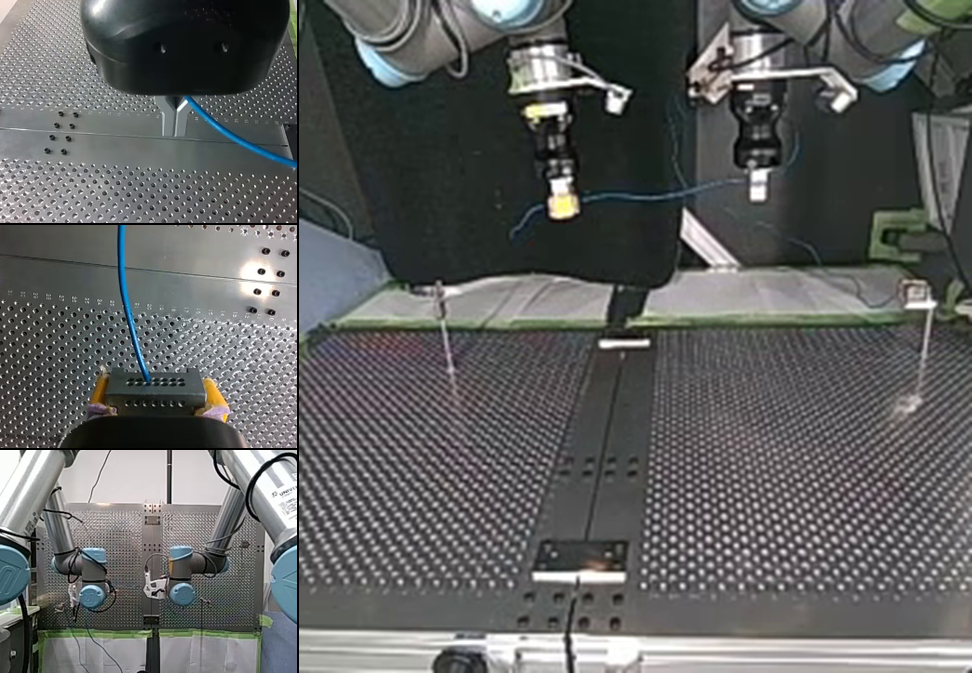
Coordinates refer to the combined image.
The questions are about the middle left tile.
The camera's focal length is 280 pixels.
19 cm: is point column 226, row 319 farther than that from the camera?

Yes.

What is the distance between point column 75, row 359 and point column 120, row 354, measured point to point, in centimetres?

7.6 cm.

I want to know how far point column 75, row 359 is from the camera. Report lengths in centimetres.

47.6 cm.

From where this photo was taken, how far away is point column 239, row 261, in centimetres?

42.9 cm.

Determine the distance from point column 201, row 356 to point column 226, row 319. Report lengths in centimetres.

7.4 cm.

If you measured straight from point column 71, row 242 to point column 256, row 341 with a ruler, what would you get, in centimetres?

33.2 cm.

Estimate how far from the lens point column 256, row 341 is. Report lengths in centimetres.

46.5 cm.

For this image, determine the depth of point column 71, row 242. Report lengths in centimetres.

42.3 cm.

